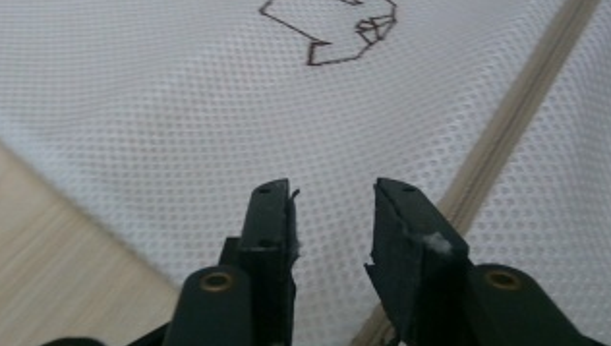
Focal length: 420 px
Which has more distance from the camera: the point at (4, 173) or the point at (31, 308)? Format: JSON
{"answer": "point at (4, 173)"}
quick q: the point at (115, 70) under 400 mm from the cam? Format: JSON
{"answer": true}
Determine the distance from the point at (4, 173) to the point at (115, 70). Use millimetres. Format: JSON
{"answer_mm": 65}
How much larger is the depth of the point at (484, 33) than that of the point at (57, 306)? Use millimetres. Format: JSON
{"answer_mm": 60}
